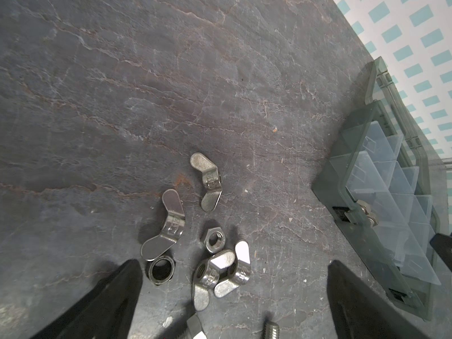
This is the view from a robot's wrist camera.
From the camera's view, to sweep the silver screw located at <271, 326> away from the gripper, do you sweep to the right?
yes
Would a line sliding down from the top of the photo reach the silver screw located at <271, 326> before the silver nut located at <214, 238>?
no
